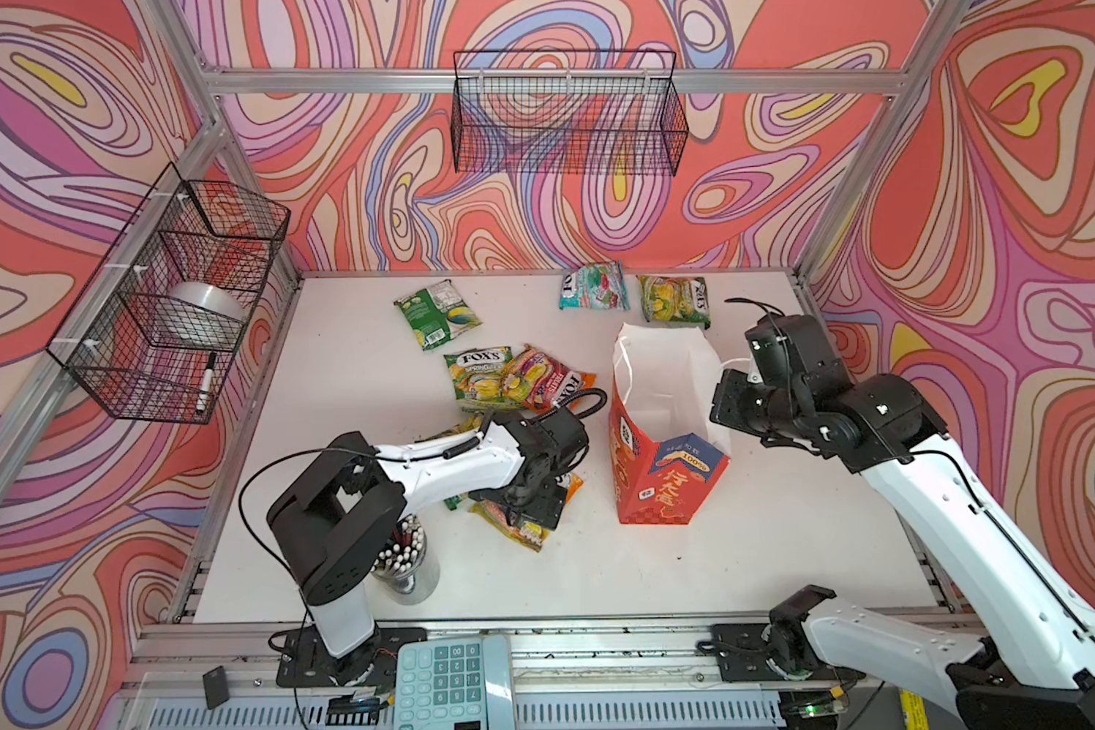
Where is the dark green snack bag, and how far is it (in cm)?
(435, 313), 113.5 cm
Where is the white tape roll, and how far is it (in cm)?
(210, 298), 75.0 cm
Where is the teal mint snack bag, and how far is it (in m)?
(590, 287), 1.169 m
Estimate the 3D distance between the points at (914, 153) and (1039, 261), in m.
0.34
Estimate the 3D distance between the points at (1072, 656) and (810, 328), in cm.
29.1
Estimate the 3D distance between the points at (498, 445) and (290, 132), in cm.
76.3
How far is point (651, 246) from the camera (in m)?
1.23
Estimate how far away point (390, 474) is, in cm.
48.1
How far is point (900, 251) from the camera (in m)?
0.93
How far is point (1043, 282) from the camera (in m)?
0.71
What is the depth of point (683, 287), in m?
1.16
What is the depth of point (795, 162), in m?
1.07
